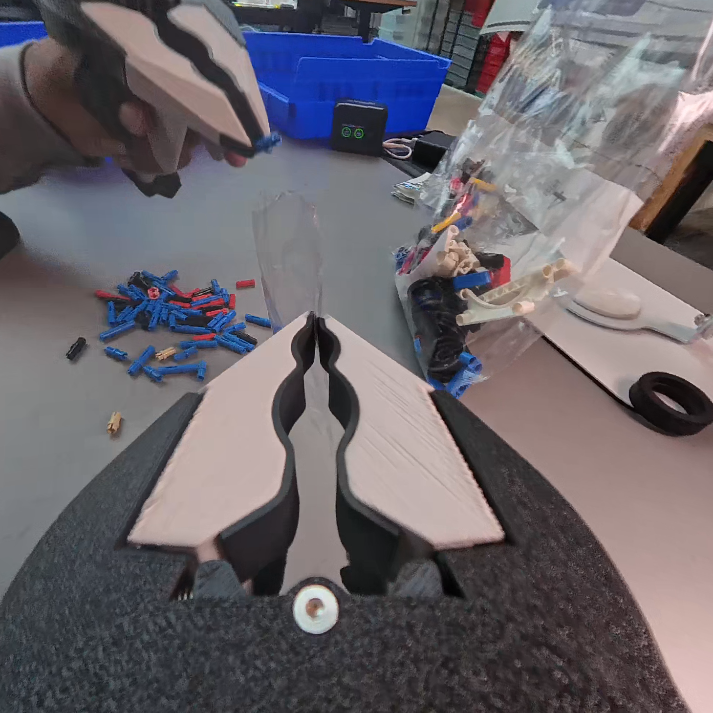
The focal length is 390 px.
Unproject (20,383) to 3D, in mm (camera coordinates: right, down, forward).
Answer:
(-198, 16, 213)

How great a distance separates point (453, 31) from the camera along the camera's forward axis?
4.70m

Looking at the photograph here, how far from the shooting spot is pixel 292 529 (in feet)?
0.25

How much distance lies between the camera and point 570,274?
208 millimetres

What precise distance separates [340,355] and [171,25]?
0.649 feet

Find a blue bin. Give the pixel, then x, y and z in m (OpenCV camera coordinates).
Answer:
(348, 84), at (-0.016, -0.394, 0.573)

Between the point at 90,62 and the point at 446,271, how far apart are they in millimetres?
224

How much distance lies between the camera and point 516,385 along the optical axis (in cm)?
28.1

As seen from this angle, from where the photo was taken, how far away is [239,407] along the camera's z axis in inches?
3.48

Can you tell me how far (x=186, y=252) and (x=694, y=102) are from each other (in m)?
0.33

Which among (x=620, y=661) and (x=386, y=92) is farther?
(x=386, y=92)

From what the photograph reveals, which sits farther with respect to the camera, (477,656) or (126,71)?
(126,71)

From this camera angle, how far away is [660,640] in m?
0.18

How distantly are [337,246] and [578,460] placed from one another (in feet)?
0.86

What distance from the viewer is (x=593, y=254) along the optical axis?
0.20 metres

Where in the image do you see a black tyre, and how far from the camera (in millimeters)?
(671, 402), 288 millimeters

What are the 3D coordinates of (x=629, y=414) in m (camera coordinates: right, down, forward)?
(0.177, 0.038, 0.279)

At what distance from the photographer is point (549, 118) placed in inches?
9.18

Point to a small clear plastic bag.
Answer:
(290, 252)

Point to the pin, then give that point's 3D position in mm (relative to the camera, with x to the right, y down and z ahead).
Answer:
(270, 142), at (-39, -94, 171)

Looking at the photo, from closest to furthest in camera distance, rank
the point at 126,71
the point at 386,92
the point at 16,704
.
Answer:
the point at 16,704
the point at 126,71
the point at 386,92
